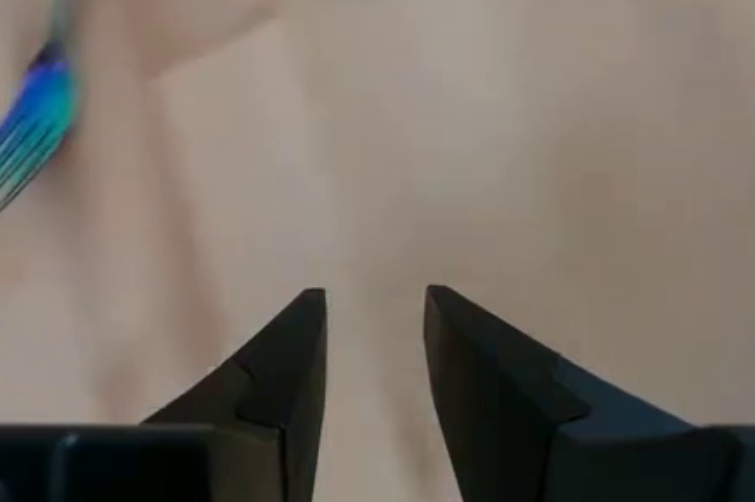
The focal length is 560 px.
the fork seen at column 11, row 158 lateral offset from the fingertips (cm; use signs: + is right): -11
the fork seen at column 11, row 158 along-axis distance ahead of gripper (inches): 3
